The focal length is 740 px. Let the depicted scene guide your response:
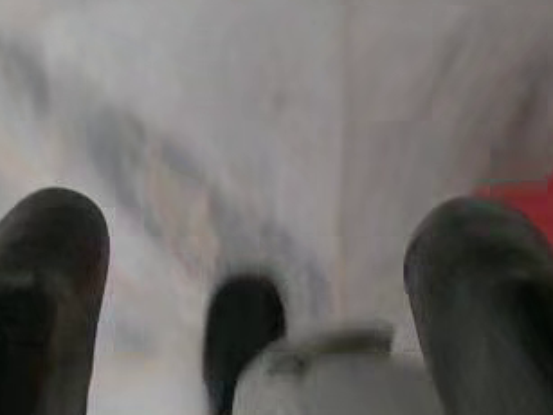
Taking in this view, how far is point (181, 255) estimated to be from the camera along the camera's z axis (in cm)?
66.6

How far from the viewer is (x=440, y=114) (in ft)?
2.238

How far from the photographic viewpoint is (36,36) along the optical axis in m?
0.656

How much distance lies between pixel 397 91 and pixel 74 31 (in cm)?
30.0

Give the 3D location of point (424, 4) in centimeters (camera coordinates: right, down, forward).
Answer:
(13.4, -18.5, 68.2)

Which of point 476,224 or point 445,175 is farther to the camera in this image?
point 445,175

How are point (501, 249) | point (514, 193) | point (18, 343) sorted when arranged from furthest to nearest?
point (514, 193), point (501, 249), point (18, 343)

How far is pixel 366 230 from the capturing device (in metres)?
0.676

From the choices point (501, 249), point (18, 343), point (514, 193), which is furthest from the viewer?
point (514, 193)

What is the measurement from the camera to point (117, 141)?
0.662 meters

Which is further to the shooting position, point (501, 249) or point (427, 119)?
point (427, 119)

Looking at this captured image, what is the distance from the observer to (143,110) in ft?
2.177

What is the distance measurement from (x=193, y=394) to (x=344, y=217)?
0.698 feet

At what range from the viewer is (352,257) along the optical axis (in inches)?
26.60

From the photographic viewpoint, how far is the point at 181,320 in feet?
2.185

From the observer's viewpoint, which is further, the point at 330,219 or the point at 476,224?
the point at 330,219

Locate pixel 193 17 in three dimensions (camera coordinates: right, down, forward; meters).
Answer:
(-0.076, -0.173, 0.666)

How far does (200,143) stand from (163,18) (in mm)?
119

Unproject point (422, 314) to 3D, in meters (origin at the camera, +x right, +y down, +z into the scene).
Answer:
(0.020, 0.015, 0.102)

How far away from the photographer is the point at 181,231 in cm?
66.6

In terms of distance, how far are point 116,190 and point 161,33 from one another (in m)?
0.150

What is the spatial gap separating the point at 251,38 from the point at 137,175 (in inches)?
6.40

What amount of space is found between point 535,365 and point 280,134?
0.607 m
